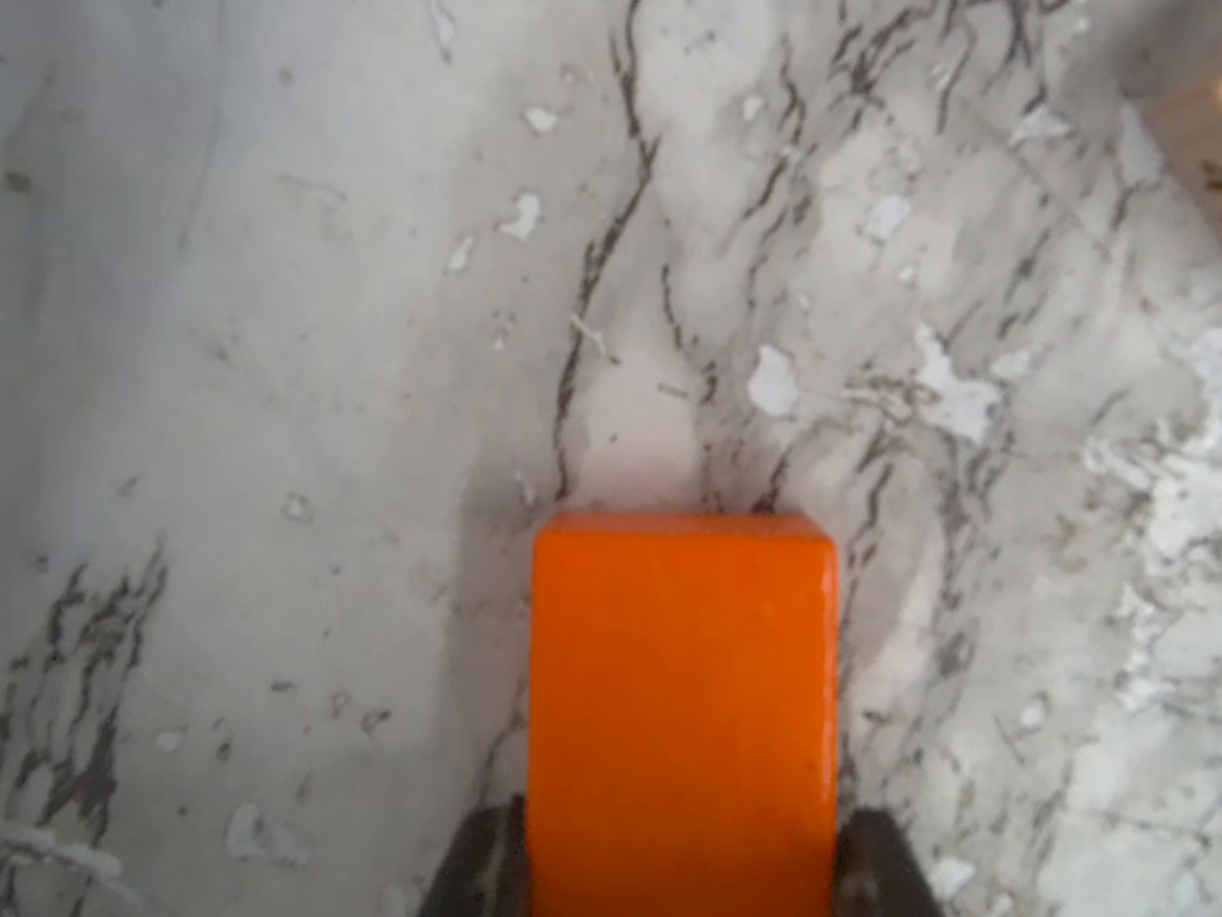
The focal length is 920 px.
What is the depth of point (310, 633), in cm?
10.5
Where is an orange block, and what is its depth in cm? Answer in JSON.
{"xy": [688, 610], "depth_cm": 8.0}
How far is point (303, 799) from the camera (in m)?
0.106
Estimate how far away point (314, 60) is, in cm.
10.0
